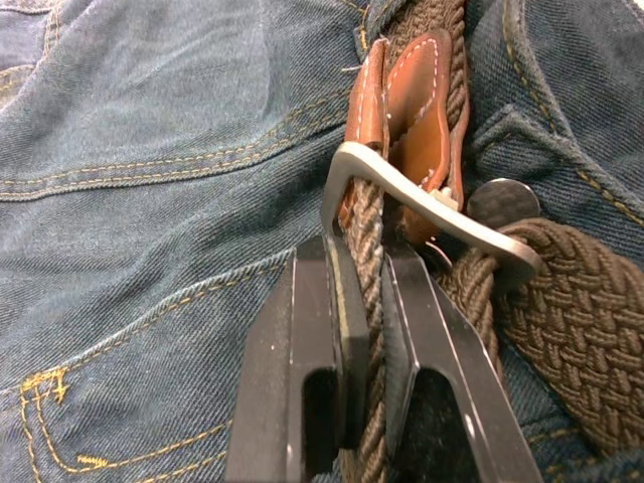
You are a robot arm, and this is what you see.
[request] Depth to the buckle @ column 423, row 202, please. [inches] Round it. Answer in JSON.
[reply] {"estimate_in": 3}
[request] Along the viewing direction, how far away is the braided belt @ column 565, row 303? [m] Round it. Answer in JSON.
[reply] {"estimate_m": 0.08}
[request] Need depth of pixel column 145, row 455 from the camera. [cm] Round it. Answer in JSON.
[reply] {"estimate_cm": 10}
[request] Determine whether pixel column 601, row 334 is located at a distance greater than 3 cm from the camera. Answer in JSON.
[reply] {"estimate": true}
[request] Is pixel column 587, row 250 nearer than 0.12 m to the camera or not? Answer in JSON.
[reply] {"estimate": true}
